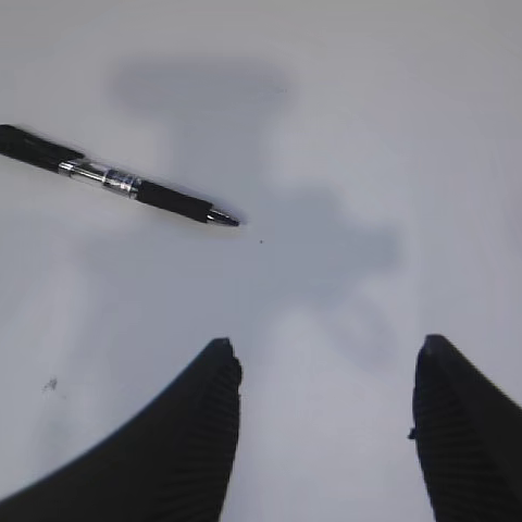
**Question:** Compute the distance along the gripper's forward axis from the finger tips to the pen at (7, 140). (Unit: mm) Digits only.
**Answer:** 182

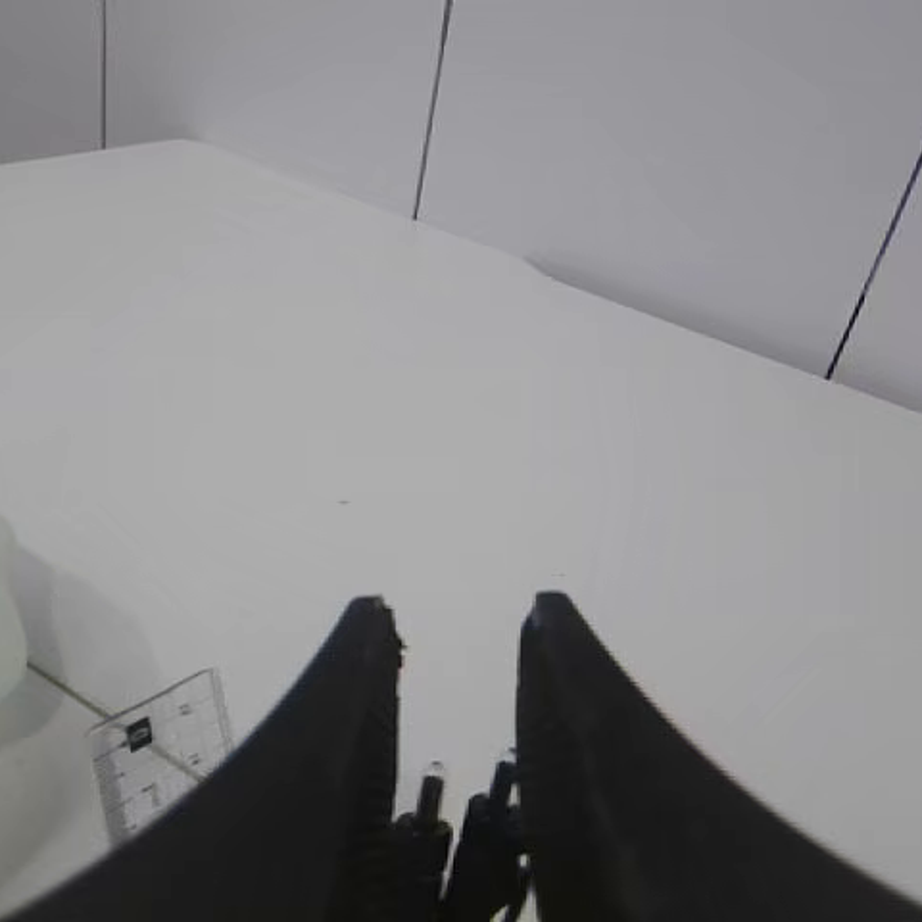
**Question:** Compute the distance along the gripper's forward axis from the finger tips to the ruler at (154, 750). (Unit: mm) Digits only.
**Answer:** 41

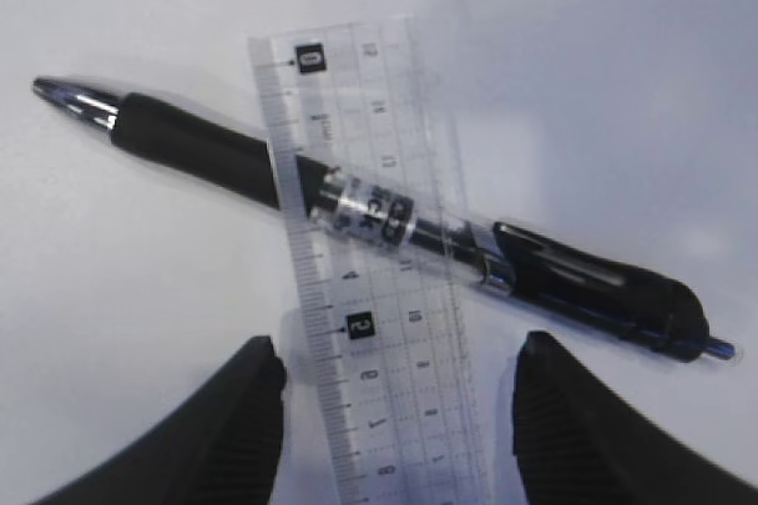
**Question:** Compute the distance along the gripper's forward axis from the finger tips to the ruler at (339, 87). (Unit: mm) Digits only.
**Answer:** 25

